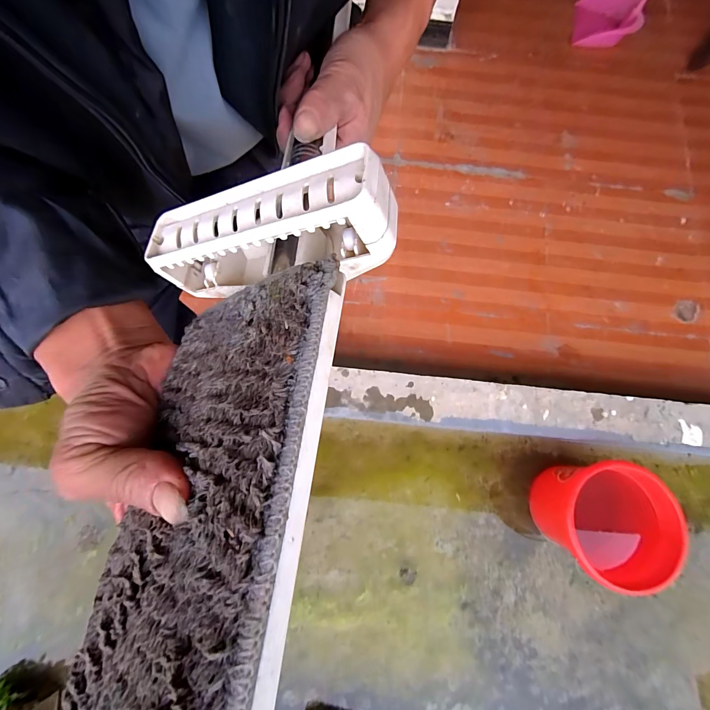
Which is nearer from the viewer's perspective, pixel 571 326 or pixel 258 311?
pixel 258 311

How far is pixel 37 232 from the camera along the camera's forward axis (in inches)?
7.58

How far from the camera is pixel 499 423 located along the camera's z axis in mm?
958

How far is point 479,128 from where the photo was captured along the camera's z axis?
1.420 m

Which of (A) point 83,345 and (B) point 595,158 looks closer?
(A) point 83,345

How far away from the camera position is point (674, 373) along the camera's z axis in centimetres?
113.6

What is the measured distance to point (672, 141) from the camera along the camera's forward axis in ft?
4.439

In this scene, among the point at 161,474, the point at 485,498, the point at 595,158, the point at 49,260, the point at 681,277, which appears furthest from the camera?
the point at 595,158

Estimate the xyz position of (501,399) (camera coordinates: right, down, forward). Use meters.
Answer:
(0.419, 0.127, 0.969)

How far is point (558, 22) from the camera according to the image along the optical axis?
152.2cm

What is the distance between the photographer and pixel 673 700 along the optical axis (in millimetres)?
924

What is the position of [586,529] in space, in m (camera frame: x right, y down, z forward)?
(0.685, 0.515, 1.003)

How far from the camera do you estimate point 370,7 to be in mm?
279

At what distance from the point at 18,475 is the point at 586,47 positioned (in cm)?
272.5

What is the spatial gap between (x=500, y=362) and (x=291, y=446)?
1196 millimetres

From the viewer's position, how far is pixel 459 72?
1446 millimetres

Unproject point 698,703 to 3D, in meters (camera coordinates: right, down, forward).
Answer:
(0.941, 0.954, 0.929)

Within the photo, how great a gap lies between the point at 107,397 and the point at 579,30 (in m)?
2.241

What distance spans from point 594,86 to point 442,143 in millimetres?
712

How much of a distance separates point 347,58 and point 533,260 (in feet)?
4.113

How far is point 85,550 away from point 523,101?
228.6 cm

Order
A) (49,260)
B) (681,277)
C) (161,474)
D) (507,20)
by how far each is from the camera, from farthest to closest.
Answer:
(507,20), (681,277), (49,260), (161,474)

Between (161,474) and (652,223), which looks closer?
(161,474)
